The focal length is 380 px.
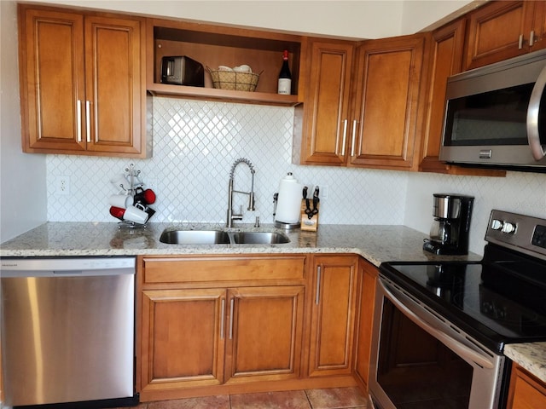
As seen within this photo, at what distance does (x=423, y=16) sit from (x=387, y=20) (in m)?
0.26

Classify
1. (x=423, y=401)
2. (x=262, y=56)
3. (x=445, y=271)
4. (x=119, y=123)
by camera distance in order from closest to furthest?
(x=423, y=401) < (x=445, y=271) < (x=119, y=123) < (x=262, y=56)

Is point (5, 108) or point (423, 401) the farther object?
point (5, 108)

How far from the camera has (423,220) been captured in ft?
8.58

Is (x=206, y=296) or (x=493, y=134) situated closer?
(x=493, y=134)

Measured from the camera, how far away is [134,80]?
2.13 m

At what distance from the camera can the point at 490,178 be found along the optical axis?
2045mm

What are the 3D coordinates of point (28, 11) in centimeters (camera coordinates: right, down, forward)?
(-129, -102, 199)

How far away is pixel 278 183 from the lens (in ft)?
8.80

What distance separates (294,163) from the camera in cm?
262

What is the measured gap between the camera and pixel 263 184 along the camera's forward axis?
266 centimetres

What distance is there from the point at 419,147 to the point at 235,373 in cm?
167

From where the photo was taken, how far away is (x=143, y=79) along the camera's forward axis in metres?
2.14

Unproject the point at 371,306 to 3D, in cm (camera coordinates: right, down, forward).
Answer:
(53, 55, 203)

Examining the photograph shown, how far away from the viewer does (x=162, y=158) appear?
2.50m

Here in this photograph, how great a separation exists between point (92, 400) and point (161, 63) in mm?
1929

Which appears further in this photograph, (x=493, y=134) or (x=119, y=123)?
(x=119, y=123)

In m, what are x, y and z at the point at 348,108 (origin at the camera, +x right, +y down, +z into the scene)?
(0.48, -0.60, 2.37)

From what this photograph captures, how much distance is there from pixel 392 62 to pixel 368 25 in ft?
0.95

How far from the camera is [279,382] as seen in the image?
2.21 meters

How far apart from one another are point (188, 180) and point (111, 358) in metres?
1.17

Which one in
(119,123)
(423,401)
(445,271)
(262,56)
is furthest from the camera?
(262,56)

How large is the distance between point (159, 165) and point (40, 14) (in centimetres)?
103
